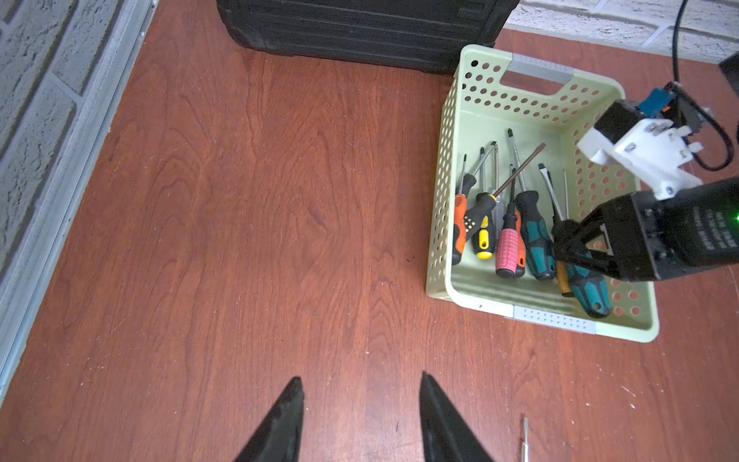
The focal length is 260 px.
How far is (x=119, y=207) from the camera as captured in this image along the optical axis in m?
0.31

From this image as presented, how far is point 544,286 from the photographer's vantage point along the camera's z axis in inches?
13.12

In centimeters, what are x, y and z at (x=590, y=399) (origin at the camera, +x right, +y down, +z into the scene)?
(26.3, 18.0, 30.1)

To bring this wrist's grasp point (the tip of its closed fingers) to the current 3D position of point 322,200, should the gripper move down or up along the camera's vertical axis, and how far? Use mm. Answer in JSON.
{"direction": "up", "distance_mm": 91}

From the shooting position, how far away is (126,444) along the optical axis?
0.25m

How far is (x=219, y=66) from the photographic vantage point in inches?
14.91

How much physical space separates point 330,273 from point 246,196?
0.466ft

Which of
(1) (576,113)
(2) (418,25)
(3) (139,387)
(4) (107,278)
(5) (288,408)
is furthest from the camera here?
(1) (576,113)

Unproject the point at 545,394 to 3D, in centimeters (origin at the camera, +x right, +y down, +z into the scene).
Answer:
(20.8, 17.3, 29.8)

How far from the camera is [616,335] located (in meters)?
0.24

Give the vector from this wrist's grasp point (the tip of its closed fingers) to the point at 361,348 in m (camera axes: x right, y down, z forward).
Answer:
(-0.004, 0.070, 0.197)

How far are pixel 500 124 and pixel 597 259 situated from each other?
0.23 m

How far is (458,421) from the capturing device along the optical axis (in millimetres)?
69

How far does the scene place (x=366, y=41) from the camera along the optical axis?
0.37 meters

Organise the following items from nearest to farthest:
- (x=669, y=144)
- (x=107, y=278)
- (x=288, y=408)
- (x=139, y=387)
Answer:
(x=288, y=408) → (x=669, y=144) → (x=139, y=387) → (x=107, y=278)

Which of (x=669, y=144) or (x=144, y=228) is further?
(x=144, y=228)

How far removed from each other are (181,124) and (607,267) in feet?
1.69

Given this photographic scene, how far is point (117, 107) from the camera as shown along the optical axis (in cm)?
36.9

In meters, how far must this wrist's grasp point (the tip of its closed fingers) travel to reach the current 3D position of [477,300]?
0.17

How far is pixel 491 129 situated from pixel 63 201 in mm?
590

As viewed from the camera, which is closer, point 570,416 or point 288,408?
point 288,408

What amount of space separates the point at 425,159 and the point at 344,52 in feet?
0.64

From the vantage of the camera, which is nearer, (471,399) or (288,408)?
(288,408)

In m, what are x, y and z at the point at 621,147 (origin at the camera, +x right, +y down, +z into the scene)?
(0.222, -0.071, 0.224)

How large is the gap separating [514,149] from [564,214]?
112 millimetres

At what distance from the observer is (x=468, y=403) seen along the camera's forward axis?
0.29m

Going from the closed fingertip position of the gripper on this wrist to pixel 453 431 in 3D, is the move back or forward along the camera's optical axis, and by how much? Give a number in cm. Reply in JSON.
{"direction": "back", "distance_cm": 3.0}
